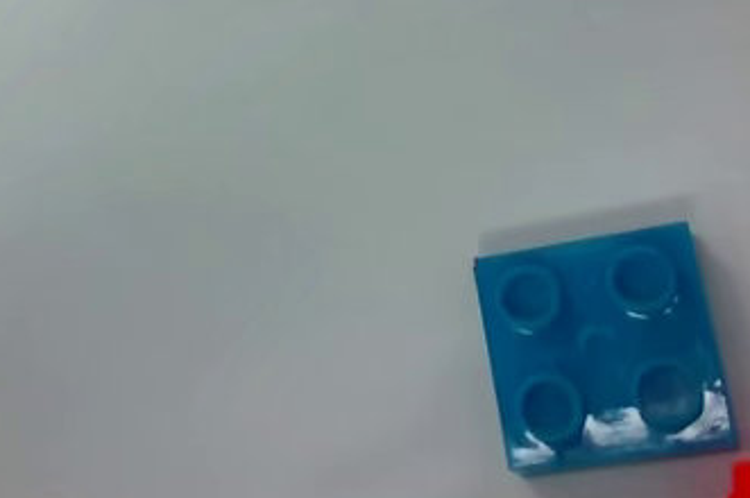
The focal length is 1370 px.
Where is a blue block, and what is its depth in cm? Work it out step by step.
Location: (601, 338)
Edge pixels: (584, 236), (626, 463)
Span in the image = √((626 - 584)² + (463 - 236)²) = 231 px
Physical span ≈ 3.2 cm
Depth = focal length × physical span / span in the image = 1370 × 3.2 / 231 = 19.0 cm
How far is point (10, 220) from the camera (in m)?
0.248
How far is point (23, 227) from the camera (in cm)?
24.7
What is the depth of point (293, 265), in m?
0.224
